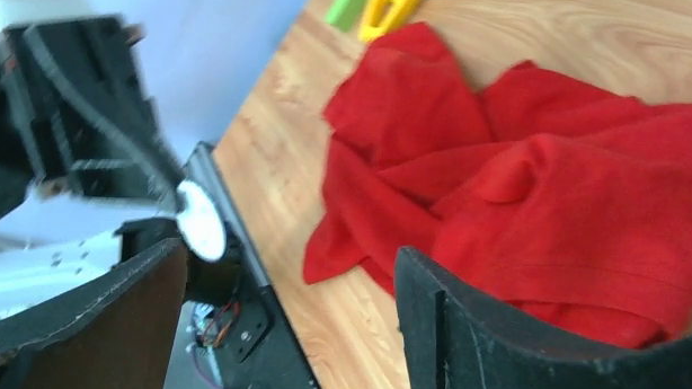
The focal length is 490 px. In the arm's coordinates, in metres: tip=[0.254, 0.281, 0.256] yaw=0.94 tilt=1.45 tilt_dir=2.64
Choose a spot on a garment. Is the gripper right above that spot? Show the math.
Garment: at (585, 197)
Spot straight below the gripper: (589, 354)
Gap right in the image ≈ 0.043 m
Gap up in the image ≈ 0.063 m
Image right, in the arm's axes = (cos(yaw), sin(yaw)) = (cos(0.94), sin(0.94)) = (0.590, 0.808)
Image up, in the arm's axes = (-sin(yaw), cos(yaw)) = (-0.808, 0.590)
Move = gap right × image right + gap up × image up = 0.043 × (0.590, 0.808) + 0.063 × (-0.808, 0.590) = (-0.026, 0.072) m
Target = tip + move = (0.254, 0.281) + (-0.026, 0.072) = (0.228, 0.353) m
Length of the move = √((-0.026)² + 0.072²) = 0.077 m
Lined up (within 0.02 m)? 0.077 ≥ 0.02, so no
